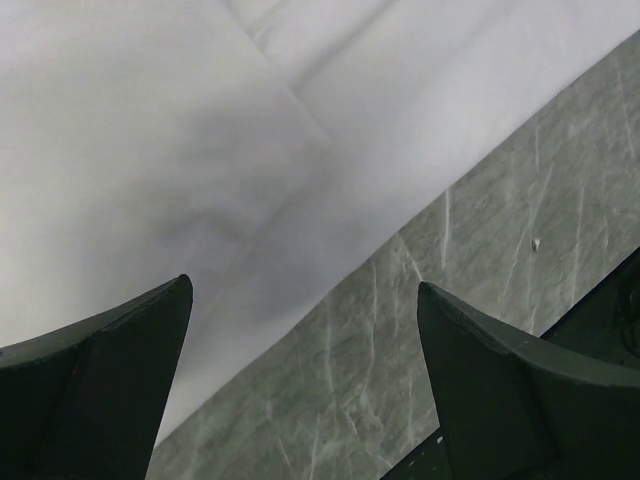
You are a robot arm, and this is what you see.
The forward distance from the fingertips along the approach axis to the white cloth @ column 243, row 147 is 0.061 metres.
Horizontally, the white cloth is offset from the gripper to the left.
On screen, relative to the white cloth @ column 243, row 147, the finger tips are lower.
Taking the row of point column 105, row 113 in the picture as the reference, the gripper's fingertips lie below it.
